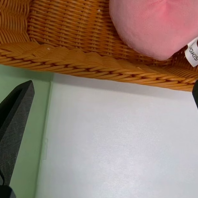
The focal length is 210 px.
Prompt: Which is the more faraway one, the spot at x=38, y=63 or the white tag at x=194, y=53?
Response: The white tag at x=194, y=53 is more distant.

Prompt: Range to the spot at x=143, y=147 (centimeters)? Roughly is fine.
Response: The spot at x=143, y=147 sits about 33 centimeters away.

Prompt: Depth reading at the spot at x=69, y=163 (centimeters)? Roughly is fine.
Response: Looks like 31 centimeters.

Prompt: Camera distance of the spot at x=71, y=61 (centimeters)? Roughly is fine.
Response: Approximately 23 centimeters.

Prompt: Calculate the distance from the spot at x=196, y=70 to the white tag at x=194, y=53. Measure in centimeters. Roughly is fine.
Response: 2 centimeters

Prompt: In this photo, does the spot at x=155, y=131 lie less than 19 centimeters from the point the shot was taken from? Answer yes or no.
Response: No.

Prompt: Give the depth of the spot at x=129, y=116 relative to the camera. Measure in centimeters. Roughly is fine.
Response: Depth: 32 centimeters.

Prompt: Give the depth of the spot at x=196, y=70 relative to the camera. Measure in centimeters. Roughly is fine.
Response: Looks like 27 centimeters.

